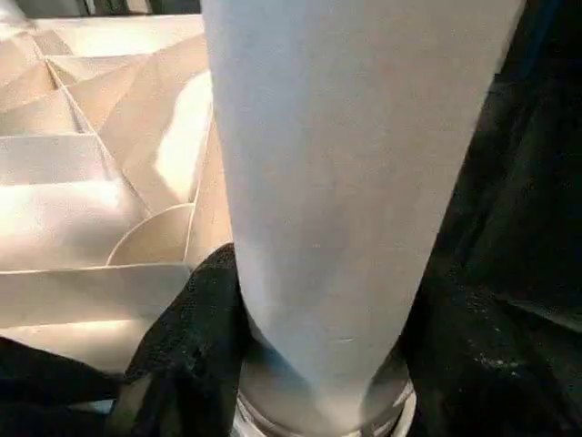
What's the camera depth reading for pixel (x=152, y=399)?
2.1 inches
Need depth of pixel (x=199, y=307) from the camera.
2.8 inches
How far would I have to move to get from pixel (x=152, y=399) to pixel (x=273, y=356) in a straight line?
1.2 inches
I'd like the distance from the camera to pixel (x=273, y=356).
3.1 inches
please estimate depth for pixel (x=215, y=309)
2.8 inches
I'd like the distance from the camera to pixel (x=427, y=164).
2.0 inches
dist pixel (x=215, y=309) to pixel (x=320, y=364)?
1.0 inches
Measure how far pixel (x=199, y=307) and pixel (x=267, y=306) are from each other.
0.5 inches
